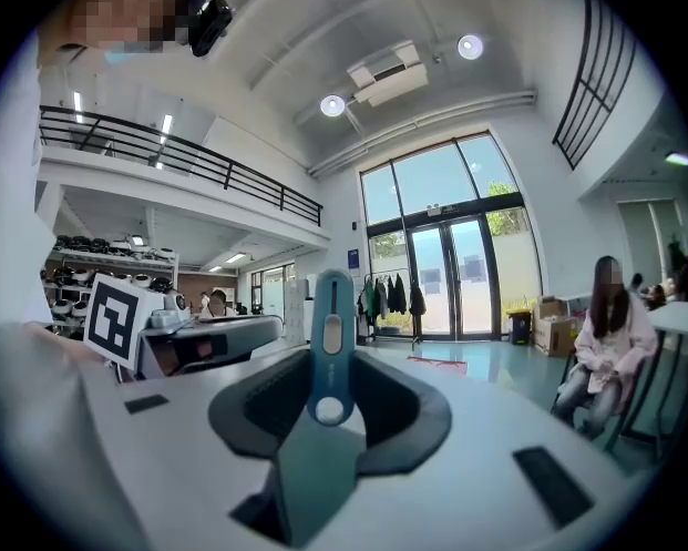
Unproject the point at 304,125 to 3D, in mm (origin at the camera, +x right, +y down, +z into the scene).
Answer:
(-1060, -4113, 3580)

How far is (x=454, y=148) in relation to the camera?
113.34 inches

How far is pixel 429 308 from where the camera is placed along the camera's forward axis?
10.564 ft

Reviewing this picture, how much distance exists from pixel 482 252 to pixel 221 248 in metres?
6.184

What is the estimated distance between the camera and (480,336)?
102.22 inches

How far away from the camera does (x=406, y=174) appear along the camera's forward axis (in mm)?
3552

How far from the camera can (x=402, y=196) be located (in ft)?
11.774

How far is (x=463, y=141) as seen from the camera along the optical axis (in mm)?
2737

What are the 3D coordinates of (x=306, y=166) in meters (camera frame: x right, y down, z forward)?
(-1.049, -3.084, 4.164)

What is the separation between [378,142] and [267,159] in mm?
2649

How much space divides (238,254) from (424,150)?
5.327 meters

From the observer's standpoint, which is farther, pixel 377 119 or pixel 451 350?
pixel 377 119

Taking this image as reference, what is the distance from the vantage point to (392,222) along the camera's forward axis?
364.6 cm

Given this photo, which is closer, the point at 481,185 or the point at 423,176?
the point at 481,185

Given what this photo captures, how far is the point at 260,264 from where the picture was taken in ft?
19.360

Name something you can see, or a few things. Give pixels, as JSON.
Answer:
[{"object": "blue utility knife", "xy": [329, 333]}]

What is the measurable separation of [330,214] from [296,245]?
1304 millimetres
